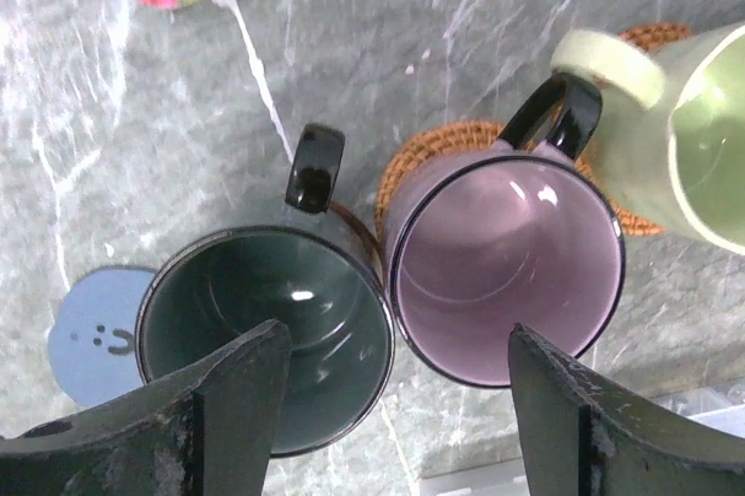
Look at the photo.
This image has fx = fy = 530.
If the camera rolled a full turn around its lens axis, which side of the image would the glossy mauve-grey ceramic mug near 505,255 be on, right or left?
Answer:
right
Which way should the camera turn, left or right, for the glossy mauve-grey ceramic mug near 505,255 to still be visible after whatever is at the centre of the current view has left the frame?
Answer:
right
